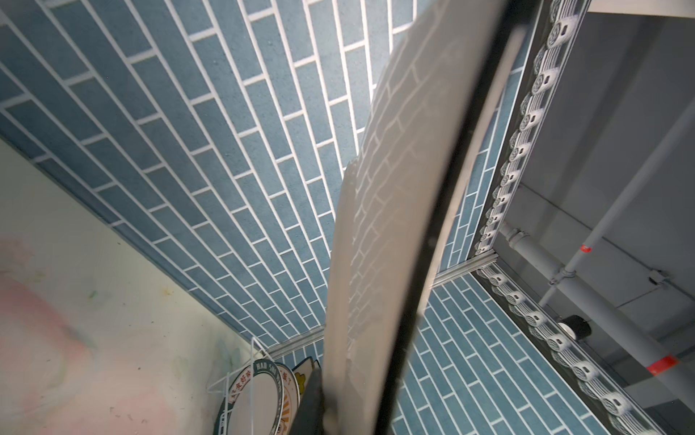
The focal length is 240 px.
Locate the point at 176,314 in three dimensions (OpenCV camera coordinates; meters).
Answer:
(-0.329, 0.145, 0.496)

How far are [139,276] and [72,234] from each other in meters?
0.116

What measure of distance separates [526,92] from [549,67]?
0.049 meters

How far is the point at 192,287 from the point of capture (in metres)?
0.590

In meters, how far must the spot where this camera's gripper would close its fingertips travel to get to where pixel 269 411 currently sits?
0.438

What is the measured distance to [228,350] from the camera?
0.639m

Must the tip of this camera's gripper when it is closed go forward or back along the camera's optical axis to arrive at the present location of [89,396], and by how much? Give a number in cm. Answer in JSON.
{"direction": "forward", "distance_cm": 20.1}

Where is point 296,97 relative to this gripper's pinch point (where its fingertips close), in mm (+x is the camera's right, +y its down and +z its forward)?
(-69, -266, 307)

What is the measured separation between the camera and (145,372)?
37.9 cm

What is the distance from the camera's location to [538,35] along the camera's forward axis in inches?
17.96

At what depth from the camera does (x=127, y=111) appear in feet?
1.134

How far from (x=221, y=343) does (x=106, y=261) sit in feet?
1.064

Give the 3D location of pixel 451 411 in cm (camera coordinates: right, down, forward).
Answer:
(32.3, 46.0, 69.0)

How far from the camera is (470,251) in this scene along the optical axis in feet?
2.982

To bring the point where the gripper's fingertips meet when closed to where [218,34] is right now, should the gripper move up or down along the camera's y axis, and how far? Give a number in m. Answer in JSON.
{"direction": "up", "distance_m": 0.305}

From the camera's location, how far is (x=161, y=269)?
51.0 cm

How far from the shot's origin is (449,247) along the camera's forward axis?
0.841 metres

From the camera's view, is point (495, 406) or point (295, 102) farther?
point (495, 406)

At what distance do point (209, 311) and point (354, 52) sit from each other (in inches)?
24.72

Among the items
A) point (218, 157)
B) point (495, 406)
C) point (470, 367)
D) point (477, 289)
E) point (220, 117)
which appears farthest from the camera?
point (477, 289)

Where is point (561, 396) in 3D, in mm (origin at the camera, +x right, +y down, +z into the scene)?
(606, 398, 656)

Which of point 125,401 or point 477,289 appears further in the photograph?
point 477,289

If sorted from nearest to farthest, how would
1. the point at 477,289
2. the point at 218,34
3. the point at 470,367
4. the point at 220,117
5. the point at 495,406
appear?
1. the point at 218,34
2. the point at 220,117
3. the point at 495,406
4. the point at 470,367
5. the point at 477,289

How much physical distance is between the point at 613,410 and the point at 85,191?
4.024ft

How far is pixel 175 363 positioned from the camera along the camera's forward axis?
1.459 feet

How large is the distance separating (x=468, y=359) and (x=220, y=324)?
743 millimetres

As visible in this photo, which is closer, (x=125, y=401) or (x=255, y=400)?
(x=125, y=401)
